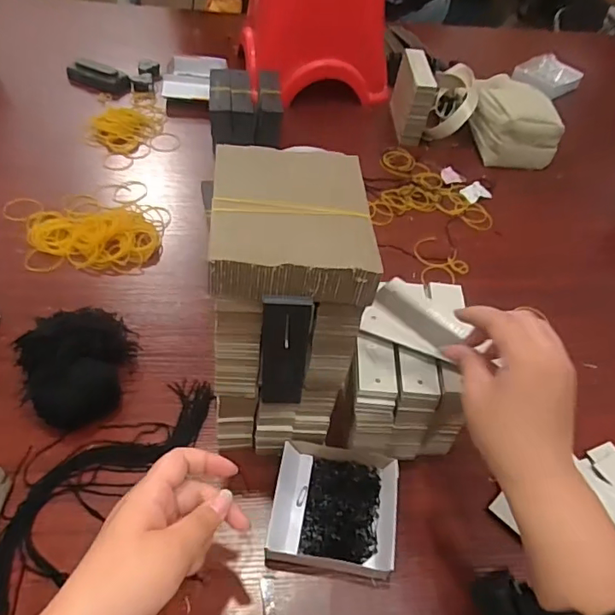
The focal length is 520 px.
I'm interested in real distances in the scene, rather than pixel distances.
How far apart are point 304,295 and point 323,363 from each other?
3.22 inches

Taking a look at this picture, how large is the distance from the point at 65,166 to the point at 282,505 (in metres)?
1.551

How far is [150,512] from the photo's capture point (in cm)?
31.0

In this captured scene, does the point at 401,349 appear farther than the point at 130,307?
No

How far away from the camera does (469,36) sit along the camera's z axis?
1.627 metres

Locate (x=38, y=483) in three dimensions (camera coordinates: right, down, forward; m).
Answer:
(-0.236, 0.154, 0.456)

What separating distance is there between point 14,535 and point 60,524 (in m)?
0.034

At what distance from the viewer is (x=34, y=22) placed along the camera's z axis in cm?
146.0

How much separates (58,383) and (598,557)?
1.450 feet

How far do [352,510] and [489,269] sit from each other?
0.391 m

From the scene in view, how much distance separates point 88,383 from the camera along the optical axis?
49.4cm

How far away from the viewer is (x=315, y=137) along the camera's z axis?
2.952 ft

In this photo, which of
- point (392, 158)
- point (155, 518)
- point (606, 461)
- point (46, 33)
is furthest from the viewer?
point (46, 33)

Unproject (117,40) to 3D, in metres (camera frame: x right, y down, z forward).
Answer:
(-0.582, -0.817, 1.589)

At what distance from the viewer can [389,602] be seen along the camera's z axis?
1.383ft

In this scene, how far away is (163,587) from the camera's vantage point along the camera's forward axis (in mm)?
299

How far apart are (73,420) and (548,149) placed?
0.792 m

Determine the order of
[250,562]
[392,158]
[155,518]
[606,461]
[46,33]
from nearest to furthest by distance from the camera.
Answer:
[155,518] → [250,562] → [606,461] → [392,158] → [46,33]

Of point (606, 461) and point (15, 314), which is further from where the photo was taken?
point (15, 314)

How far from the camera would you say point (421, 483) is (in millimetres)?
492

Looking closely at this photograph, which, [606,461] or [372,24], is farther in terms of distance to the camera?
[372,24]

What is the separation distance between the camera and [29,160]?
159.1cm

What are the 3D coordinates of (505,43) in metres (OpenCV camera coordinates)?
(0.604, -0.807, 1.586)
